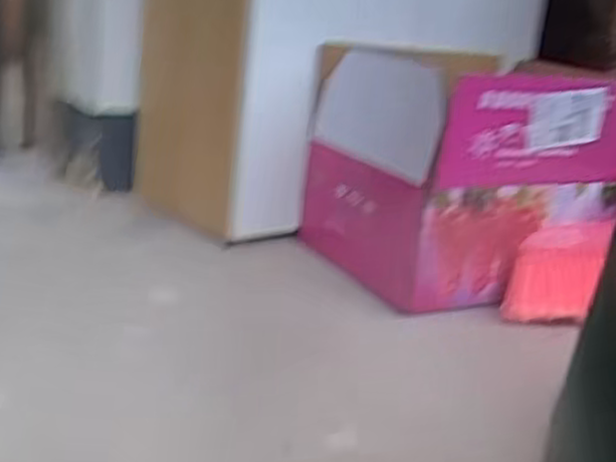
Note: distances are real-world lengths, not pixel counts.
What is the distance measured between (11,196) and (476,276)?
0.725 metres

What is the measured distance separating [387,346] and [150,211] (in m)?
0.464

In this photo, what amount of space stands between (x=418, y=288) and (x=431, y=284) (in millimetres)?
18

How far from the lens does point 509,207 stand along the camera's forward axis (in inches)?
40.88

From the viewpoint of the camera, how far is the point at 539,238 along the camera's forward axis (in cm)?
107.0

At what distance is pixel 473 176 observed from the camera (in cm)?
98.4

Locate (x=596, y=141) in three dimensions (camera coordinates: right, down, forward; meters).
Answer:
(0.398, -0.123, 1.087)

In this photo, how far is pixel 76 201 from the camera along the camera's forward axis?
125.2cm

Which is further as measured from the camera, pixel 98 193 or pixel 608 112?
pixel 98 193

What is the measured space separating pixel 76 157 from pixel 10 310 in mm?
439

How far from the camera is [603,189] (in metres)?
1.126

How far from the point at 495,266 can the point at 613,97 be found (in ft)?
0.928

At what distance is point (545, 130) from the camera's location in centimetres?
103.6

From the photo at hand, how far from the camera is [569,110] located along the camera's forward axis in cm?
104.5

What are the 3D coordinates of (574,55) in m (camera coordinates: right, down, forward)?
(0.473, -0.312, 1.396)

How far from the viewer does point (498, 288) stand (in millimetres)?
1080

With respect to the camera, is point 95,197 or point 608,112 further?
point 95,197

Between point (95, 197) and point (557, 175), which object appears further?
point (95, 197)

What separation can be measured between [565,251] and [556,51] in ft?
1.586

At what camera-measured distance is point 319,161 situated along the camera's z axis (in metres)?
1.144

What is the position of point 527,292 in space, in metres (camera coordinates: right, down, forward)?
(0.287, 0.080, 1.031)
